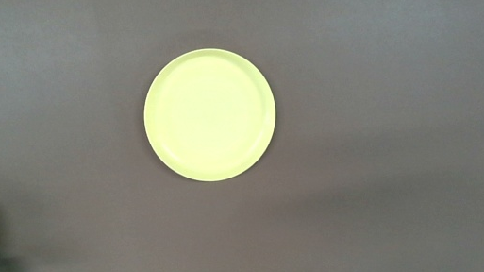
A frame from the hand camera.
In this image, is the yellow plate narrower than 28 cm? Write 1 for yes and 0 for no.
1
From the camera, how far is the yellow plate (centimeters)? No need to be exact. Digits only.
52
